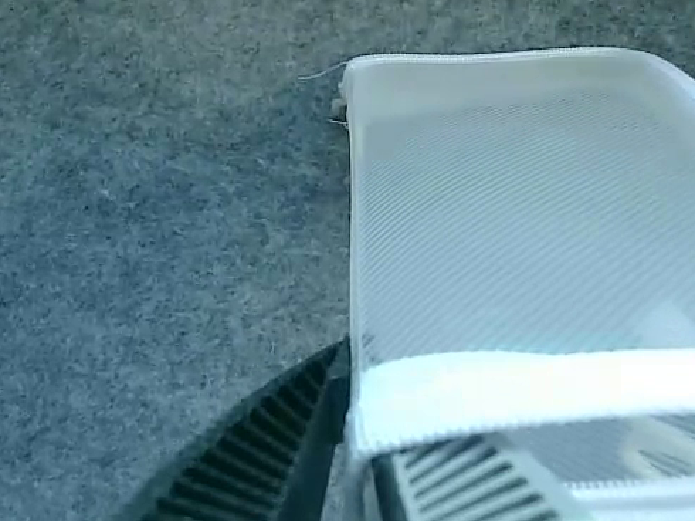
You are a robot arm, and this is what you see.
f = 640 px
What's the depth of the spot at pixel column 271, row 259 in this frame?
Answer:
27.7 cm.
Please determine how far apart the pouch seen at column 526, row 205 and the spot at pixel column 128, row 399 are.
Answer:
18.1 cm.
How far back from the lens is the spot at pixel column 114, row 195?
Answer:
28.7 cm.
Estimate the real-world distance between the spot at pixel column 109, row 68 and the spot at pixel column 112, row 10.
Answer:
3.0 cm.
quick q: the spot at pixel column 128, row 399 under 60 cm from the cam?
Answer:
Yes.
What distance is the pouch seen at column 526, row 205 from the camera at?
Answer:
24.7 cm.
